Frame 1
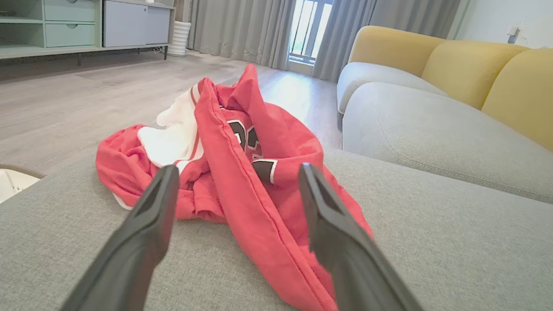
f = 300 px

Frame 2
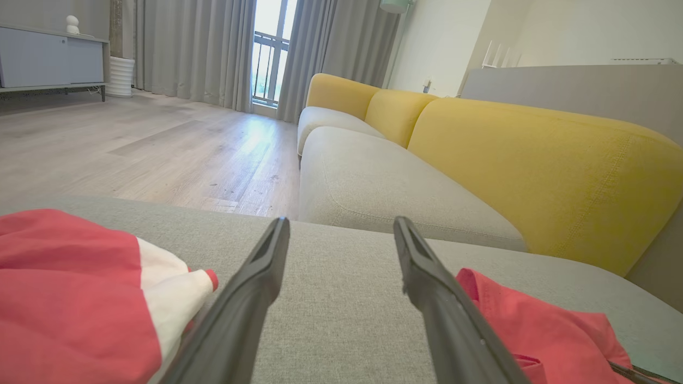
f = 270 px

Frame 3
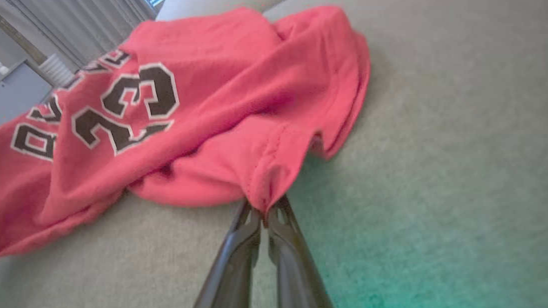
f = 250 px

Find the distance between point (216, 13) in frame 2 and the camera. Looks like 3.00 m.
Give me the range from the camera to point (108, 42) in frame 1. 2.00 m from the camera.
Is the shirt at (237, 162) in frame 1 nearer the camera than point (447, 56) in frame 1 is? yes
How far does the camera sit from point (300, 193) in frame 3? Around 0.12 m.
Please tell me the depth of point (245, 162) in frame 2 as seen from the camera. Its depth is about 1.67 m.
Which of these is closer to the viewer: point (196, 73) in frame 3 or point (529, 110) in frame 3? Point (529, 110) in frame 3, I think.
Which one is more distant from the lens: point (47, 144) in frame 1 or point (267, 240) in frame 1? Probably point (47, 144) in frame 1.
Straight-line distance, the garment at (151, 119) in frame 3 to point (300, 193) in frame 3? The distance is about 0.15 m.
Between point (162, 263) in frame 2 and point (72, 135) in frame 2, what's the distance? Somewhere around 1.80 m.
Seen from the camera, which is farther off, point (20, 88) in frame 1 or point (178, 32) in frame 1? Point (178, 32) in frame 1 is deeper.
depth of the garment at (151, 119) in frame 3 I'd say 0.20 m.
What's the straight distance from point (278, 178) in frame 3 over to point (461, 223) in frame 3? Straight line: 0.07 m.
